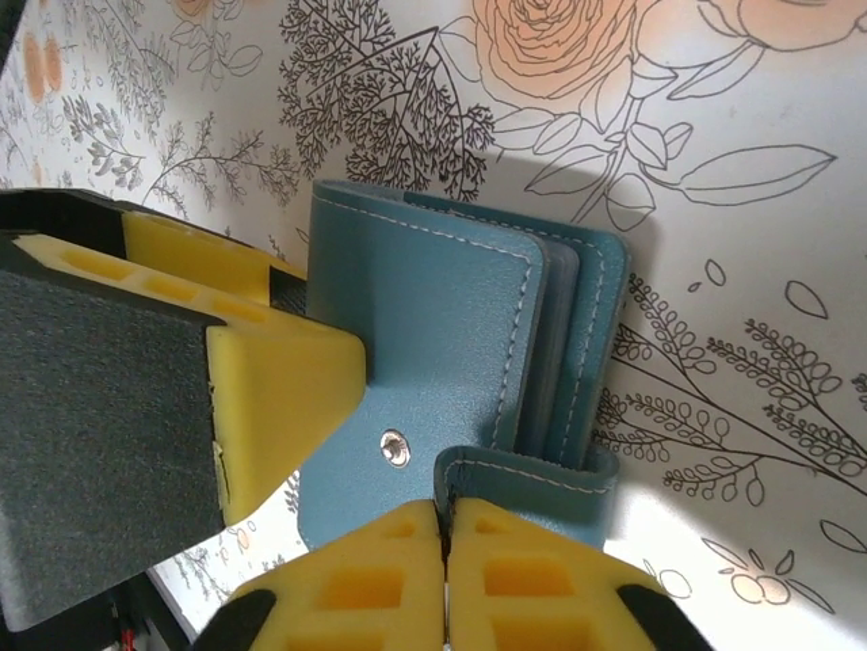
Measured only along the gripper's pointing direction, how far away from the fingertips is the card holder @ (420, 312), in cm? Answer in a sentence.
Along the tool axis, the card holder @ (420, 312) sits beyond the tool tip by 2.8 cm.
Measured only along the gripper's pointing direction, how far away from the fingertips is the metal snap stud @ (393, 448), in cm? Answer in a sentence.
Along the tool axis, the metal snap stud @ (393, 448) sits beyond the tool tip by 2.7 cm.
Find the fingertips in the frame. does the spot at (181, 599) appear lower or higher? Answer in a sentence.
In the frame, the spot at (181, 599) appears lower than the fingertips.
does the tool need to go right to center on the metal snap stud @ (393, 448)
no
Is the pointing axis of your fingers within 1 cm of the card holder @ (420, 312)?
no
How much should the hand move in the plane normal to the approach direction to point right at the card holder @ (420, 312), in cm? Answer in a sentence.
Aligning the claw with the card holder @ (420, 312) in gripper coordinates takes 0.4 cm to the left and 2.9 cm up.
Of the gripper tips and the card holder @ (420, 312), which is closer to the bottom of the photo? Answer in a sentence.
The gripper tips are closer to the bottom edge than the card holder @ (420, 312).
